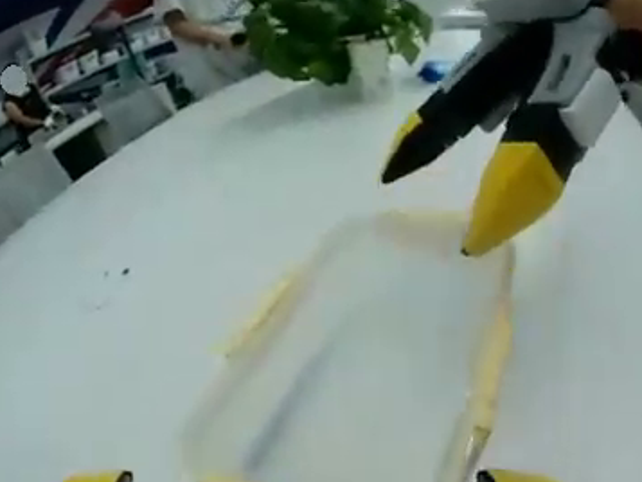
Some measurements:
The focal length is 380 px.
(1) Distance of the spot at pixel (x=337, y=198) from the lens? Use a full sentence.
Solution: Seen from the camera, the spot at pixel (x=337, y=198) lies at a depth of 40.2 centimeters.
(2) Camera-to-spot at pixel (x=250, y=419) range? Use a full sentence.
Solution: The z-distance from the camera to the spot at pixel (x=250, y=419) is 20.9 centimeters.
(3) Quick one: depth of the spot at pixel (x=556, y=419)? Use a full sentence.
Solution: The spot at pixel (x=556, y=419) lies at roughly 16.4 centimeters from the camera.
(4) From this vantage point, how far off is the spot at pixel (x=171, y=364)? Use a full sentence.
Solution: The range from the camera to the spot at pixel (x=171, y=364) is 26.0 centimeters.
(5) What's the straight distance from the spot at pixel (x=337, y=198) over to the spot at pixel (x=171, y=364)? Use a full sentence.
Solution: As the crow flies, the spot at pixel (x=337, y=198) to the spot at pixel (x=171, y=364) is 23.5 centimeters.
(6) What's the range from the camera to the spot at pixel (x=42, y=464)? Use a full sentence.
Solution: In camera coordinates, the spot at pixel (x=42, y=464) has a depth of 19.7 centimeters.
(7) Which is closer: the spot at pixel (x=15, y=107), the spot at pixel (x=511, y=270)? Use a full sentence.
Solution: Checking the spot at pixel (x=15, y=107) against the spot at pixel (x=511, y=270), the one with less depth is the spot at pixel (x=511, y=270).
